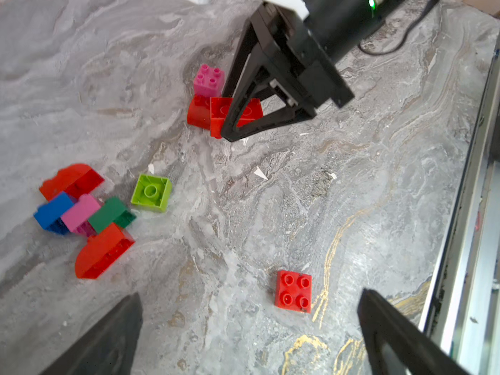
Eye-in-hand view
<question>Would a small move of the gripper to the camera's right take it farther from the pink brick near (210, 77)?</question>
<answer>yes</answer>
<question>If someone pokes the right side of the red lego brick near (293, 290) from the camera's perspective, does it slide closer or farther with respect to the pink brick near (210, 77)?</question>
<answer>closer</answer>
